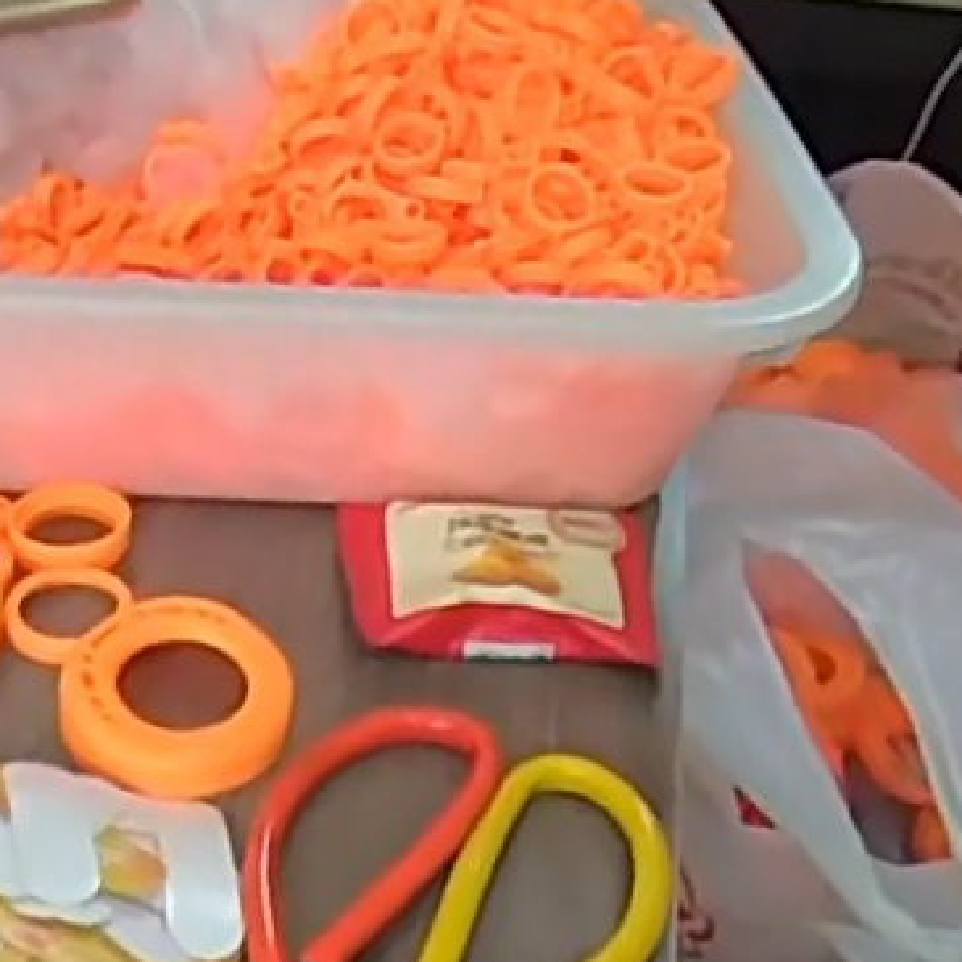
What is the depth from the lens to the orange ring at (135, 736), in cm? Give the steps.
Edge pixels: (56, 697), (295, 697)
Actual span across the view ≈ 6.0 cm
Apparent span = 295 − 56 = 239 px
Focal length ≈ 1580 px
Depth = focal length × actual span / apparent span = 1580 × 6.0 / 239 = 39.7 cm
